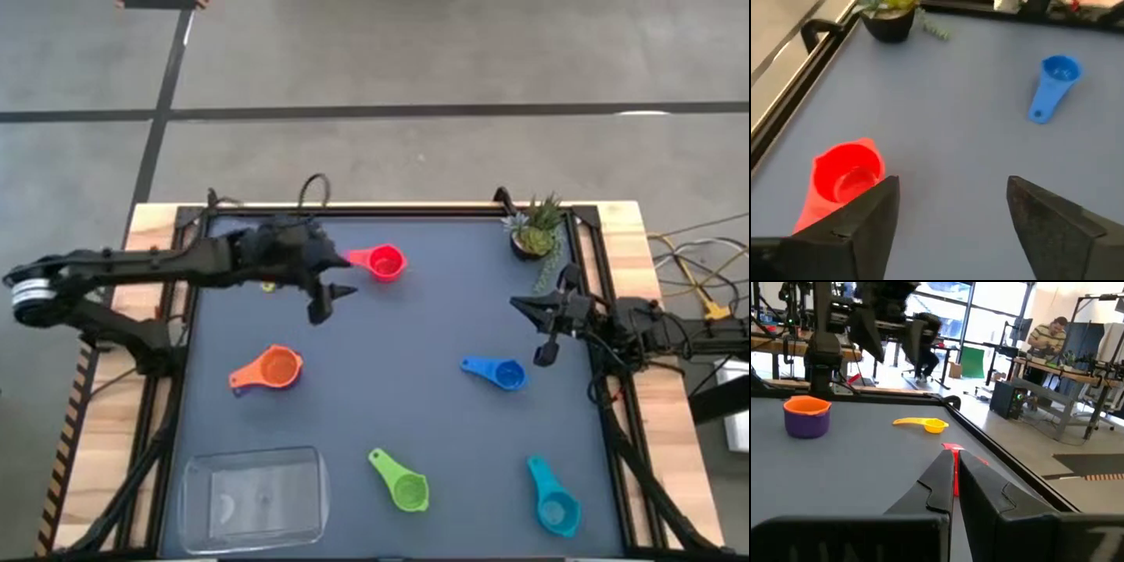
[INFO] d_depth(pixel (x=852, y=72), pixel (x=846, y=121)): 2.5 in
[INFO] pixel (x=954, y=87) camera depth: 16.0 in
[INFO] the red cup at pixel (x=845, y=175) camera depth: 12.0 in
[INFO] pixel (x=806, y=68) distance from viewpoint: 16.2 in
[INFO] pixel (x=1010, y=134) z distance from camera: 13.9 in
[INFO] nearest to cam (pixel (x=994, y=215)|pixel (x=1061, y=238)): pixel (x=1061, y=238)
